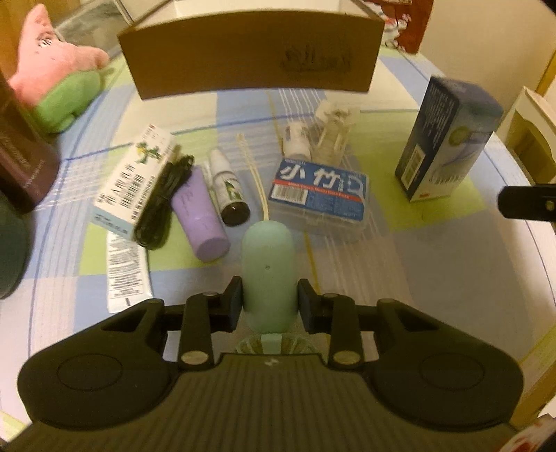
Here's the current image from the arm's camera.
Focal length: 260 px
Query: Pixel 232,261 is how far from the camera?
a) 20.7 cm
b) 31.9 cm
Result: a
Query: Range to the mint-green handheld fan at 269,264?
a) 13.4 cm
b) 6.9 cm
Result: a
Query: What distance is pixel 115,137 from the camera at?
a) 55.6 cm
b) 105.0 cm
c) 29.4 cm
d) 15.6 cm
Result: c
Query: For pixel 237,284 and pixel 454,237, which is farther from the camera?
a) pixel 454,237
b) pixel 237,284
Result: a
Query: How far off is pixel 402,209 from whoever took this picture?
a) 74.3 cm
b) 134.1 cm
c) 41.1 cm
d) 22.8 cm
Result: d
Query: Camera-to-pixel 261,65 range?
a) 20.1 cm
b) 13.8 cm
c) 42.7 cm
d) 29.3 cm
Result: d
Query: How far from the camera would you say pixel 68,97 is?
a) 27.3 cm
b) 16.6 cm
Result: a
